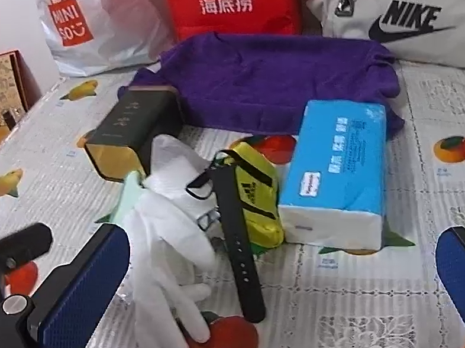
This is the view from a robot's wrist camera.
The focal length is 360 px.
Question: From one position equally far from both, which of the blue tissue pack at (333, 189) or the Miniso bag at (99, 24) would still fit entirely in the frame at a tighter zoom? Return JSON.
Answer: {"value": "the blue tissue pack"}

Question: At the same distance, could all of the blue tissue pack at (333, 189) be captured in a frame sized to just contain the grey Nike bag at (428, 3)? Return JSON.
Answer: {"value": "yes"}

